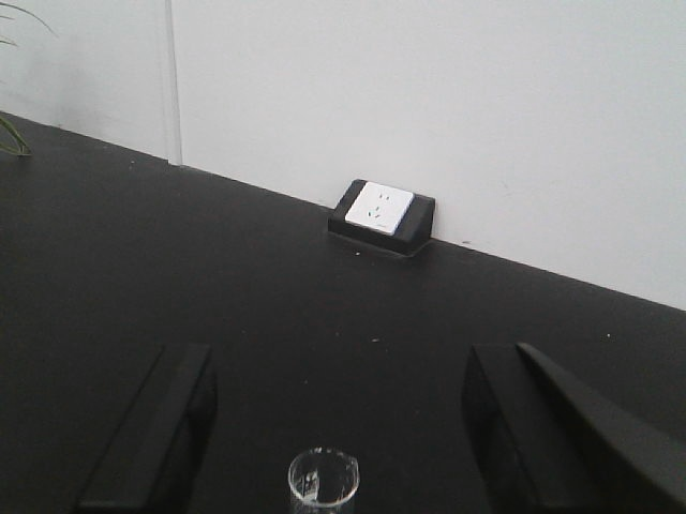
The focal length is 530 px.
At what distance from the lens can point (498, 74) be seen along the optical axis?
28.92 inches

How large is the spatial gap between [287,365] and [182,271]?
246 millimetres

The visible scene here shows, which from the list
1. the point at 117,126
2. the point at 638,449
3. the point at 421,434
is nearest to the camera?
the point at 638,449

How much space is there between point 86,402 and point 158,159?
0.766 metres

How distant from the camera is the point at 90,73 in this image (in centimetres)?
119.5

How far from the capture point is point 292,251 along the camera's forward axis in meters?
0.807

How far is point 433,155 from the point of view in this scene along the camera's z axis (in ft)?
2.713

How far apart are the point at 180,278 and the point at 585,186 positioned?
1.834 ft

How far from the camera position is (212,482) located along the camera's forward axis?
1.411 feet

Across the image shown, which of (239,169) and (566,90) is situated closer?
(566,90)

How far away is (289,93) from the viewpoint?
93.2cm

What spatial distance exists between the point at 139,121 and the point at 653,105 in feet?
3.188

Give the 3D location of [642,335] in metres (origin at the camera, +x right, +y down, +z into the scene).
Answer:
(0.373, 0.120, 0.662)

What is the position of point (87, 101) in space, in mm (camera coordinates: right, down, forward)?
(-582, -318, 1237)

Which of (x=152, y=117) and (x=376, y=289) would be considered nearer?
(x=376, y=289)

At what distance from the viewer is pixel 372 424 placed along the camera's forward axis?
0.497 m

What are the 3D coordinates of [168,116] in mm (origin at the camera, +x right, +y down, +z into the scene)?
(-353, -253, 1100)

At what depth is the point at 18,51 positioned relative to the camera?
1305 millimetres

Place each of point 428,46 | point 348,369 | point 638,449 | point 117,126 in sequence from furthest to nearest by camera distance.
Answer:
point 117,126, point 428,46, point 348,369, point 638,449

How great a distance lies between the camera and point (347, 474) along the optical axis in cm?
41.3

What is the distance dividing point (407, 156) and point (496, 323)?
1.035 feet

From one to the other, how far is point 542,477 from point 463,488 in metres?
0.403
